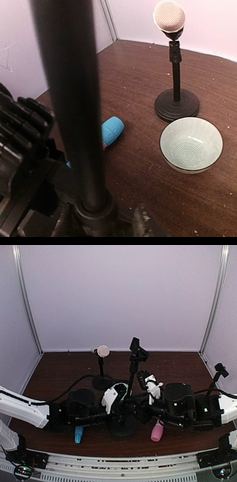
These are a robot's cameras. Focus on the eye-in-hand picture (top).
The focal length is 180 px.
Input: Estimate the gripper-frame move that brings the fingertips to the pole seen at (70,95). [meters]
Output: Left: 0.008 m, up: 0.075 m, back: 0.023 m
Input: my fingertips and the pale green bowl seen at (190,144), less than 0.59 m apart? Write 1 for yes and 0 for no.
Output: 1
